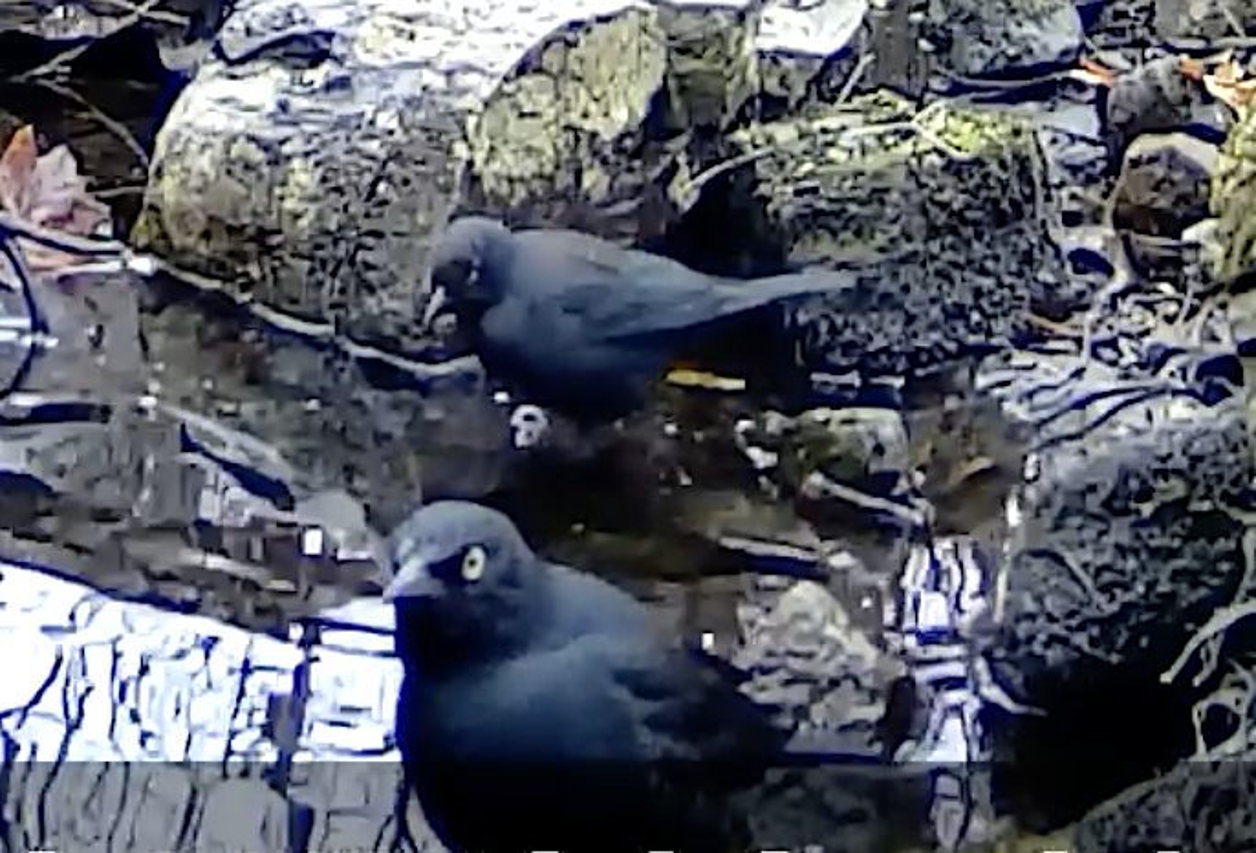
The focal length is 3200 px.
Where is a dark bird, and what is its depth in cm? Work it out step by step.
Position in the image: (590, 312)
Endpoints: (433, 304), (850, 286)
Span in the image = √((850 − 433)² + (304 − 286)²) = 417 px
Physical span ≈ 21.0 cm
Distance = focal length × physical span / span in the image = 3200 × 21.0 / 417 = 161.2 cm
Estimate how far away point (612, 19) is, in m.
1.68
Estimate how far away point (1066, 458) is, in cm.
159.9
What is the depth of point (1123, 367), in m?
1.63
